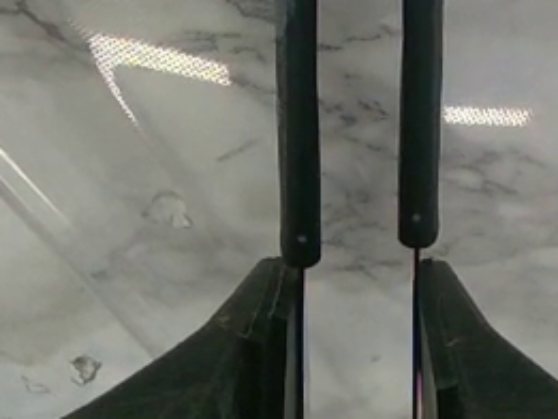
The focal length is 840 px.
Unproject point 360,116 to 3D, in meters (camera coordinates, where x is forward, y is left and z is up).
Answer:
(0.162, -0.016, 0.018)

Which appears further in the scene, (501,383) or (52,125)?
(52,125)

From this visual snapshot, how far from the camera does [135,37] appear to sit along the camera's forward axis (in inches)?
6.21

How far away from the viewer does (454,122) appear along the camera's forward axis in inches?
6.36

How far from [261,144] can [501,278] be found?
2.34 inches

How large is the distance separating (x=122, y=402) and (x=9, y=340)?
115mm

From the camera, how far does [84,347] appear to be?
0.193 m

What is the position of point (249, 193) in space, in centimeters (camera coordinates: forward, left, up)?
(17.2, 0.6, 0.3)

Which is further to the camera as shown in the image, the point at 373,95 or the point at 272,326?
the point at 373,95

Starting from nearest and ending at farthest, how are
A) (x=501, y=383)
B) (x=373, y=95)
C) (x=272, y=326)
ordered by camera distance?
(x=501, y=383)
(x=272, y=326)
(x=373, y=95)

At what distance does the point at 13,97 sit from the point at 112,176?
23mm

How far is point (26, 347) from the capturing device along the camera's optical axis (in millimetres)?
194

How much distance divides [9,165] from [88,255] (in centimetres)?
2.4

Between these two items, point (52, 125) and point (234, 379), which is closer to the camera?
point (234, 379)

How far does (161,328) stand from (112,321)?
0.011m

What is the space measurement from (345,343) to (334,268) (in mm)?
20

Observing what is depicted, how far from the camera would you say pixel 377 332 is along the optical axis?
7.36 inches

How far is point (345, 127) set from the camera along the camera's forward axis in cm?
16.4

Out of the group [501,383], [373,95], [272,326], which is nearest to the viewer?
[501,383]

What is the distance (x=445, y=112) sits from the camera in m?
0.161

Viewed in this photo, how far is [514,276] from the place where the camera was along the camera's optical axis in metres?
0.178

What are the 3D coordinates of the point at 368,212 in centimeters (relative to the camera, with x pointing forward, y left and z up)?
(17.2, -1.9, -0.1)

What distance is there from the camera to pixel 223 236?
0.581 ft
